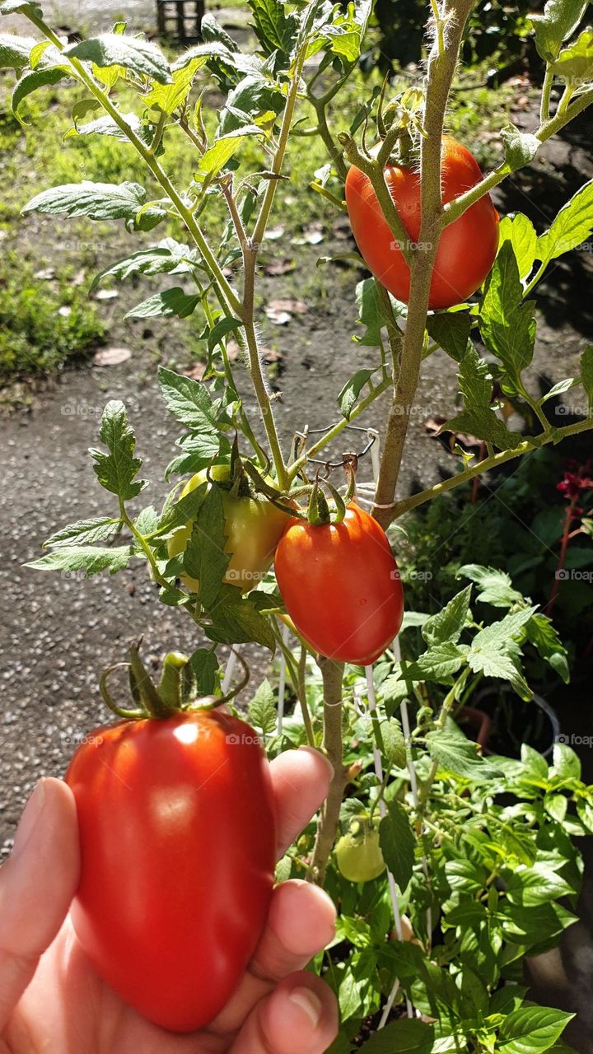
To pick up the unripe green tomato at column 240, row 533, how wide is it across, in centimeters? -> 4.5
Compute the depth of the unripe green tomato at column 240, row 533 in camera coordinates. Measure in centimeters. -> 50.7
